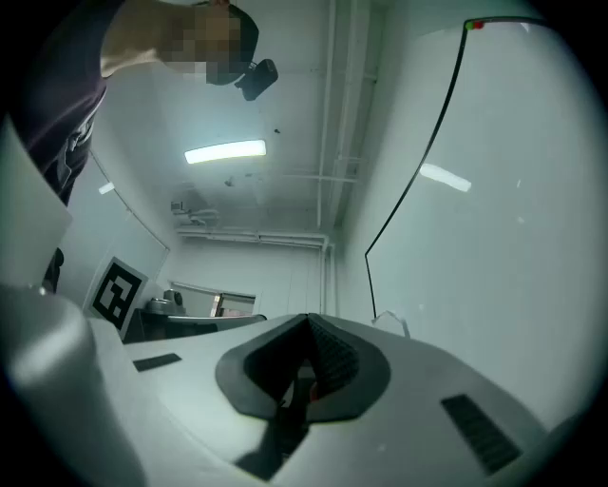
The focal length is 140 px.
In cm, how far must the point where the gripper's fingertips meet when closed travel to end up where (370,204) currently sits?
183.7

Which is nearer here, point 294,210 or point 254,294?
point 254,294

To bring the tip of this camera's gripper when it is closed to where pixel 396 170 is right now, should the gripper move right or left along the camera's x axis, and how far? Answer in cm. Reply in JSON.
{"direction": "right", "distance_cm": 79.0}

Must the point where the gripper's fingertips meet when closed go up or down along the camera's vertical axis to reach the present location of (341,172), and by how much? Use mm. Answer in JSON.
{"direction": "up", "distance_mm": 1152}

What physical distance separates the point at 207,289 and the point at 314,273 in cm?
212.7

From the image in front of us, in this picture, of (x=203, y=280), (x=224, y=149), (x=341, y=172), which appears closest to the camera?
(x=224, y=149)

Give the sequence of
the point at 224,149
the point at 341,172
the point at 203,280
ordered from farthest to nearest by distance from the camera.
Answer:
the point at 203,280, the point at 341,172, the point at 224,149

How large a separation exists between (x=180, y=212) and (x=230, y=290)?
6.981 ft

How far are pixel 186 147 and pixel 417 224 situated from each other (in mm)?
3399

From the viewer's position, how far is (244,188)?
2.669 m

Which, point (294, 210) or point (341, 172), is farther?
point (294, 210)

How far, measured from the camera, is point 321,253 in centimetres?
276.9

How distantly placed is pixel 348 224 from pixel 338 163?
120.4cm

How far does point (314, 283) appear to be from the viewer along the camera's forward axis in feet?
8.141

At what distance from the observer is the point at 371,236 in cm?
157.6

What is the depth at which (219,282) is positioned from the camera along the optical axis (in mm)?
2487

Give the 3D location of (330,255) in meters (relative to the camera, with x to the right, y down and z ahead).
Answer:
(0.461, 0.246, 2.787)

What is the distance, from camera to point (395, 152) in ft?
3.425

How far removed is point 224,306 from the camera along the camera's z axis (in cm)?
239.8

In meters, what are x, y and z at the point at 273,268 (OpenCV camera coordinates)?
(-0.632, 0.488, 2.650)

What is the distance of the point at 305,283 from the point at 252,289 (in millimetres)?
965

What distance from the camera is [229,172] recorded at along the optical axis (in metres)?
2.378

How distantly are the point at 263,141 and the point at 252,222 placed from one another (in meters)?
1.974

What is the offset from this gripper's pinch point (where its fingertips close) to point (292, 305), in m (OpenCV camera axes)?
(-0.234, 0.995, 2.167)

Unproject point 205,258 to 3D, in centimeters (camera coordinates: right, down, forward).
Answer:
(-222.3, 33.9, 278.2)

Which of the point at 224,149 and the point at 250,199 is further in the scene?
the point at 250,199

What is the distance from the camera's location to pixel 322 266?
8.594ft
